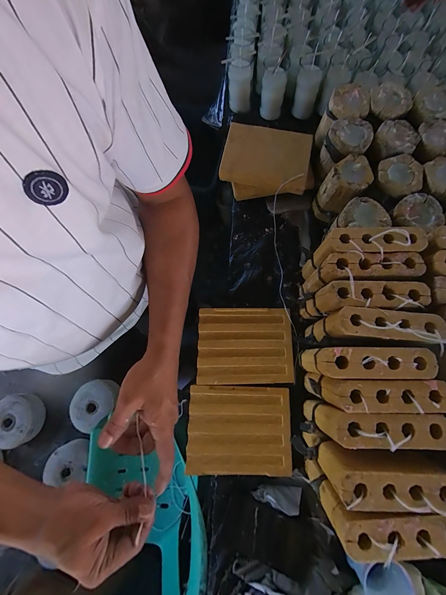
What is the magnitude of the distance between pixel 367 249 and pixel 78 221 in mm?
412

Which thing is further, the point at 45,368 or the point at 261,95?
the point at 261,95

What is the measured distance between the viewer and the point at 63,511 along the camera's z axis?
308 millimetres

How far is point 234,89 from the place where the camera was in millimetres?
624

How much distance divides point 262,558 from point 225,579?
79 mm

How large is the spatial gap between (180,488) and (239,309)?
2.154 feet

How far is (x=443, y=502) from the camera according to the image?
0.335 metres

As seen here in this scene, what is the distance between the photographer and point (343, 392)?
0.368 meters

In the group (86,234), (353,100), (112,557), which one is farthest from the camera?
(353,100)

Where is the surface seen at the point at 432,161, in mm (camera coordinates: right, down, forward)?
(439, -287, 481)

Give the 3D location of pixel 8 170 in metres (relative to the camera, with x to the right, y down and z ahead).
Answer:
(-0.131, -0.079, 0.157)

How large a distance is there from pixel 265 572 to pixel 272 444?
195 millimetres

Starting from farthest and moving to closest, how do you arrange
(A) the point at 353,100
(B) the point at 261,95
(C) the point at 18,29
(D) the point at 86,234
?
(B) the point at 261,95 > (A) the point at 353,100 > (D) the point at 86,234 > (C) the point at 18,29

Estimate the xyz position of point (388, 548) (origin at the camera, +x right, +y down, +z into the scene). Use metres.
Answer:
(0.206, 0.307, 0.328)

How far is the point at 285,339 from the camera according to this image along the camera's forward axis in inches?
22.19

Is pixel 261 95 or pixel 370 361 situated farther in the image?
pixel 261 95

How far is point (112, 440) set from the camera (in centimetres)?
32.5

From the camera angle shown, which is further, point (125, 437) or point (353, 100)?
point (353, 100)

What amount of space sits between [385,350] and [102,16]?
46.6 centimetres

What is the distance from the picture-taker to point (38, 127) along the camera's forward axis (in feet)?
0.505

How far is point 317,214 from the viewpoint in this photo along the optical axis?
1.996ft

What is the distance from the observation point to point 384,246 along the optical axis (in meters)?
0.405

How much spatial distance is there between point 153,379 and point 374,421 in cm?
30.8
